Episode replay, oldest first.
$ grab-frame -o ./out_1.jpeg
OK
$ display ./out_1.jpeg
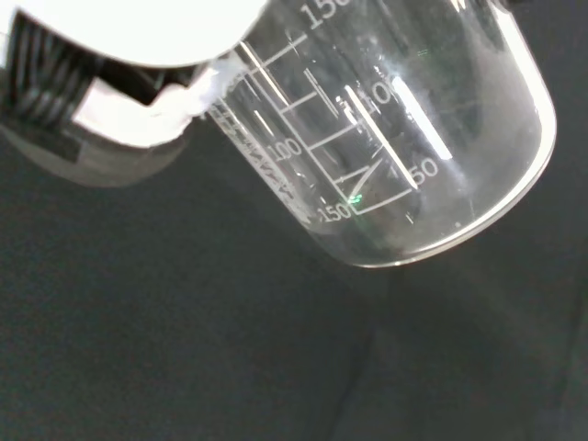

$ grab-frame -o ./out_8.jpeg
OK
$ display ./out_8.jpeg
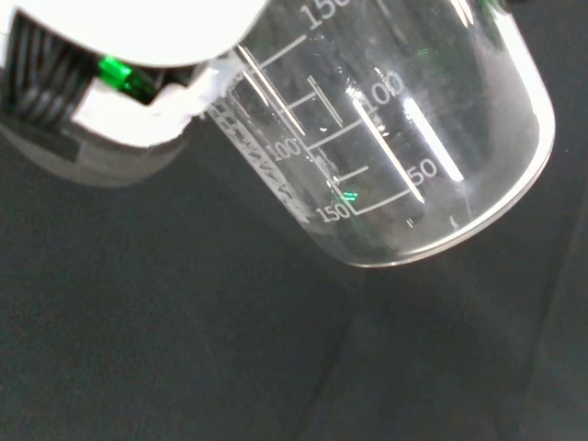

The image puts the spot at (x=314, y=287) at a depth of 12.3 inches.
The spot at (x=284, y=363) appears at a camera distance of 11.9 inches.
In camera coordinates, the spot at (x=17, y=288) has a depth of 8.7 inches.
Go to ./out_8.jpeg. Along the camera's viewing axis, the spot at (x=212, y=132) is 10.6 inches out.
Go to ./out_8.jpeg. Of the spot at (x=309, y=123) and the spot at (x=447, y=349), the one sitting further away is the spot at (x=447, y=349).
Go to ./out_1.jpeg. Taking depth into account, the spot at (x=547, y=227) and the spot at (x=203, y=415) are 12.3 inches apart.
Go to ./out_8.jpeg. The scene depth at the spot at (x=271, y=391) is 11.7 inches.
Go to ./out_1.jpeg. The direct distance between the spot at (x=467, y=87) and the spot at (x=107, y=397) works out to 7.5 inches.
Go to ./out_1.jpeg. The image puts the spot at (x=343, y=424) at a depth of 12.6 inches.
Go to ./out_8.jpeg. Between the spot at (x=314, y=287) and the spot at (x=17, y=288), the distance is 6.0 inches.
